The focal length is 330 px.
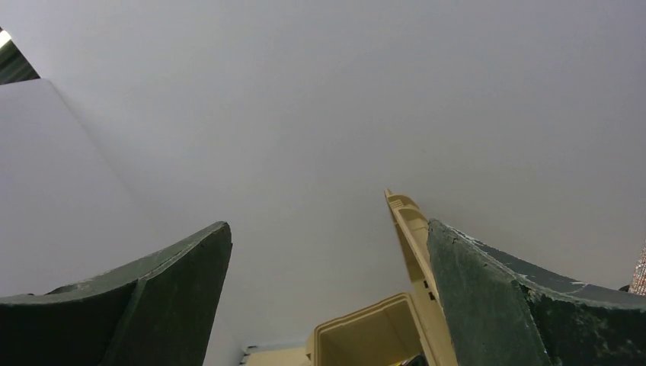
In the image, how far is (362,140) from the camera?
62.7cm

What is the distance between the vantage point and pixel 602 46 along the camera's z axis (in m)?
0.473

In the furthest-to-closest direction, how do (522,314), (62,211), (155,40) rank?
1. (62,211)
2. (155,40)
3. (522,314)

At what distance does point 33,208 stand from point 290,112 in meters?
0.572

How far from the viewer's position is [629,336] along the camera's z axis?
56mm

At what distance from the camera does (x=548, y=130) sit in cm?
54.1

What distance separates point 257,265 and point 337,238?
0.253 meters

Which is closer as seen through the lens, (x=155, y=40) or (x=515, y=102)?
(x=515, y=102)

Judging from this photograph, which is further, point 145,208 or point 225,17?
point 145,208

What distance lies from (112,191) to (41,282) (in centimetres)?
25.3

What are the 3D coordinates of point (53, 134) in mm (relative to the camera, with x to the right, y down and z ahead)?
(-629, -121, 745)

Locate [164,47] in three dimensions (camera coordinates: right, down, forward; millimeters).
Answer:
(-325, -275, 645)

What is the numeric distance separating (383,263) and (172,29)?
2.129 ft

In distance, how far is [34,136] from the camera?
2.328 feet

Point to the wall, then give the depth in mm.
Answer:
[327,298], 862 mm

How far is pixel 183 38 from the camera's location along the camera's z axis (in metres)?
0.626

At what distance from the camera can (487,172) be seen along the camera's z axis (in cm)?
59.7

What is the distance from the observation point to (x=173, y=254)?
0.335ft
